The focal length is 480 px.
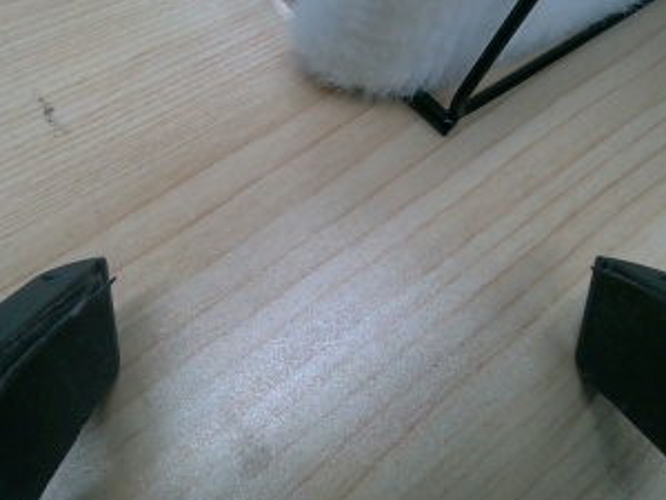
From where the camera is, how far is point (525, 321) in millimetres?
106

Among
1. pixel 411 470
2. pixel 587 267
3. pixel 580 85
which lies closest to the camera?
pixel 411 470

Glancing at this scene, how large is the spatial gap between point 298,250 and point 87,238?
5.0 cm

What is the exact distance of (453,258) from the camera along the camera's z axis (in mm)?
112

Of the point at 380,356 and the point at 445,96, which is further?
the point at 445,96

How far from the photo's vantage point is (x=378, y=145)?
0.125 meters

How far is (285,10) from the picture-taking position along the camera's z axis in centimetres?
14.6

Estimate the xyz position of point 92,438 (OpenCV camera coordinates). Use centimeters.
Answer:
(-4.7, 3.7, 9.0)

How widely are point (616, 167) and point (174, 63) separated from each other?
0.395ft

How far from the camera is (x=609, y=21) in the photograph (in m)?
0.149

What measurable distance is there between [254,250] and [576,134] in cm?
8.9

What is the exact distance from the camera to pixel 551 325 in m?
0.106

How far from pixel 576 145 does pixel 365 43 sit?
0.197 feet

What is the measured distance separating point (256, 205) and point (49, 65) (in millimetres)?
77

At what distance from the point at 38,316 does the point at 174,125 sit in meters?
0.074

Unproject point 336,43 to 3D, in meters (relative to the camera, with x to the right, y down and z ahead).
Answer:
(0.001, -0.051, 0.119)

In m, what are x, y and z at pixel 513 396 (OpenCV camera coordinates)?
(0.036, 0.029, 0.099)

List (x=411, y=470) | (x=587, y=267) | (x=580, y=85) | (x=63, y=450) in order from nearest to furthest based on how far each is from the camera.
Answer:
1. (x=63, y=450)
2. (x=411, y=470)
3. (x=587, y=267)
4. (x=580, y=85)

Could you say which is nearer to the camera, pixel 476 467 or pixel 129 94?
pixel 476 467

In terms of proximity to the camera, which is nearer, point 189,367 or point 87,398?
point 87,398

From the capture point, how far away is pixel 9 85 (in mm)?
127

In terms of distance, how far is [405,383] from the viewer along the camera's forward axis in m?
0.099

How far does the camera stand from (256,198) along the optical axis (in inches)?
4.57
